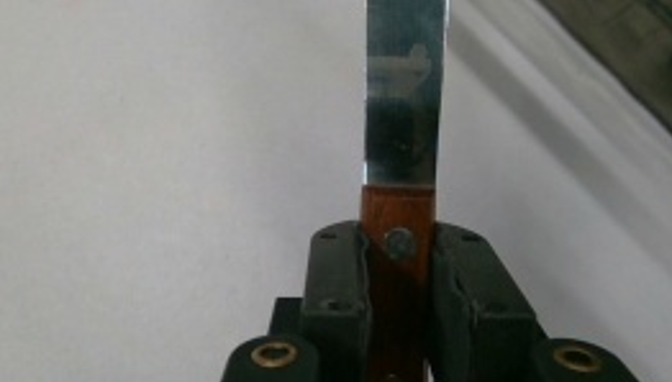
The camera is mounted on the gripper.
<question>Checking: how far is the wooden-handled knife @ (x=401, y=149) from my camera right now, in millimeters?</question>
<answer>The camera is 89 millimeters from the wooden-handled knife @ (x=401, y=149).</answer>
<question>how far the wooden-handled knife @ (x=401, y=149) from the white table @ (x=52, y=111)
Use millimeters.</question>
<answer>My estimate is 126 millimeters.</answer>
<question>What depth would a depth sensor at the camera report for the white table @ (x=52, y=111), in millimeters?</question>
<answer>Looks like 169 millimeters.</answer>
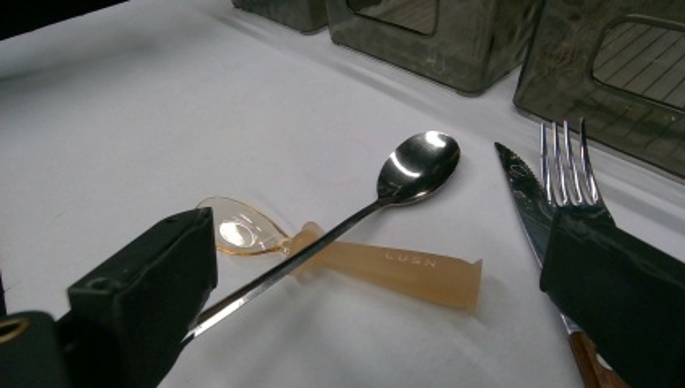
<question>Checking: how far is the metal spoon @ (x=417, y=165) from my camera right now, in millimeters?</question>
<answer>The camera is 179 millimeters from the metal spoon @ (x=417, y=165).</answer>
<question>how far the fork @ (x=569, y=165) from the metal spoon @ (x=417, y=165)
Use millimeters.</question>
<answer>My estimate is 75 millimeters.</answer>
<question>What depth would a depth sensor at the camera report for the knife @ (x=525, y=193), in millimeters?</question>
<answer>Looks like 165 millimeters.</answer>
